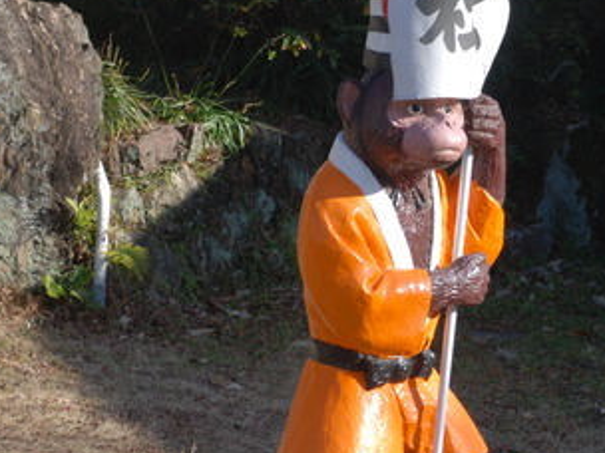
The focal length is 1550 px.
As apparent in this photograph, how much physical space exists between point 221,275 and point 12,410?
256cm

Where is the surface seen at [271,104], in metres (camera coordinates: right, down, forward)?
(-0.20, -0.80, 10.10)

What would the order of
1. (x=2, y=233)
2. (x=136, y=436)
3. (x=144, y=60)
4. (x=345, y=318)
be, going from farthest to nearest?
(x=144, y=60) → (x=2, y=233) → (x=136, y=436) → (x=345, y=318)

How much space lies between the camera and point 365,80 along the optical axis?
4144 millimetres

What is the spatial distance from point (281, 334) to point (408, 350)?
461 cm

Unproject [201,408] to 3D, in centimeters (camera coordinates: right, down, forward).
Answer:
(-47, 86, 727)

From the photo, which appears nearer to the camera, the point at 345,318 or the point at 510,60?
the point at 345,318

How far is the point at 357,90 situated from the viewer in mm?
4144

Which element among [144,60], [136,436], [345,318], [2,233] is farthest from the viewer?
[144,60]

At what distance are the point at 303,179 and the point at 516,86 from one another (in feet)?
6.45

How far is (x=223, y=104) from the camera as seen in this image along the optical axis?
9.93 metres

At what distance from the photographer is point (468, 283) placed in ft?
13.3

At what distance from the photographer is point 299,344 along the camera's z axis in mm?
8450

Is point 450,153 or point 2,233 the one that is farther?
point 2,233

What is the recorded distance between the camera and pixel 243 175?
9535 mm

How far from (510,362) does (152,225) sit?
2.29 metres

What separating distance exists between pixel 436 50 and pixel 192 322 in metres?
4.93

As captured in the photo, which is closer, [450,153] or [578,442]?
[450,153]

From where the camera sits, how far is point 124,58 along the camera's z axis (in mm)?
10380

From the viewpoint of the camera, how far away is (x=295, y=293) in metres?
9.25

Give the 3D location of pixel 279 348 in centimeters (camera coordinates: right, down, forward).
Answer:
(-12, 67, 841)

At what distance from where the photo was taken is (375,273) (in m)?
3.95

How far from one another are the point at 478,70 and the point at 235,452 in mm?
2972
